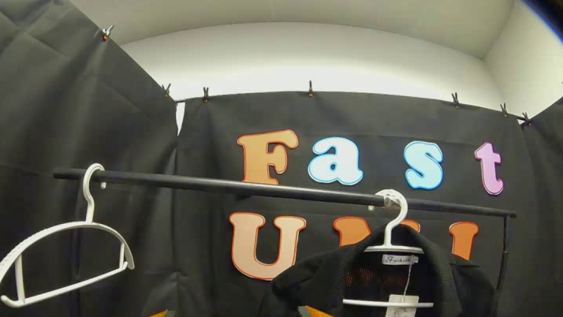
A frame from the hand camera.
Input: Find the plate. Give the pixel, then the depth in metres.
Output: The camera can't see the plate from here.
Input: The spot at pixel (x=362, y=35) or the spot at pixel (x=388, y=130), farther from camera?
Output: the spot at pixel (x=362, y=35)
